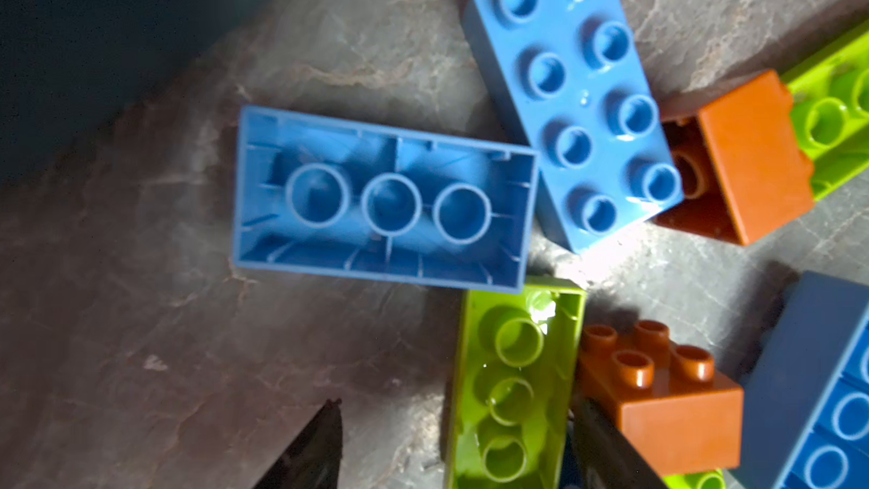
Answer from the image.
Looking from the bottom of the picture upward, is the lime green lego at (517, 331) seen later than the orange lego at (673, 405)?

yes

In which direction, rightward or leftward from the camera, would a sideways sweep of the lime green lego at (517, 331) bring it into contact with the orange lego at (673, 405)?

rightward

From the camera's view, the orange lego at (673, 405) is on which side of the lime green lego at (517, 331): left or right?

right

